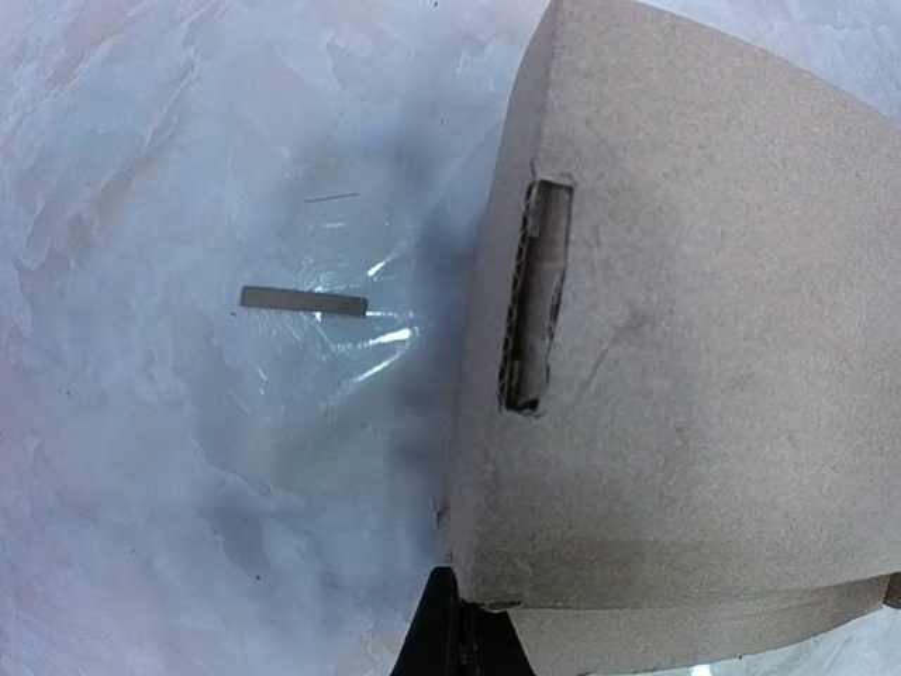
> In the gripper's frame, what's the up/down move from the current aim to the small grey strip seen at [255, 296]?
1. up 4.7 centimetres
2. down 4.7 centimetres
1
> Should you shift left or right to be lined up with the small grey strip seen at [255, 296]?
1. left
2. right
1
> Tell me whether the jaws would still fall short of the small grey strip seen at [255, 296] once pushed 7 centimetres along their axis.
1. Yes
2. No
2
